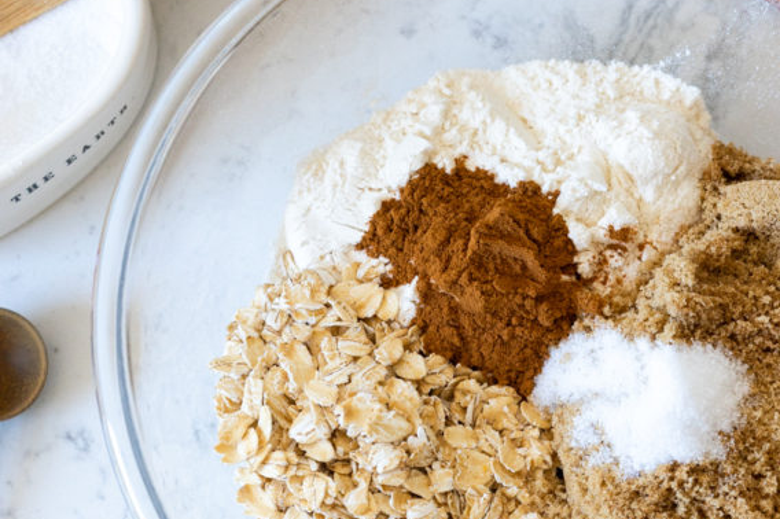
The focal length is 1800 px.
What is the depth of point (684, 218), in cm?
50.5
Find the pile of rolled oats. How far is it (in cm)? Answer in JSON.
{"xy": [386, 463], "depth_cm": 48.7}
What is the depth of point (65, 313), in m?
0.565
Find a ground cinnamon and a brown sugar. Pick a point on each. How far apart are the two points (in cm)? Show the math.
Ground cinnamon: at (479, 268), depth ≈ 49.1 cm
Brown sugar: at (776, 448), depth ≈ 48.2 cm
Difference across the image ≈ 9.3 cm
Depth difference = 49.1 − 48.2 = 0.9 cm
Straight-line distance = √(difference across the image² + depth difference²) = √(9.3² + 0.9²) = 9.3 cm
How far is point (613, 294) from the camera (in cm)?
49.7
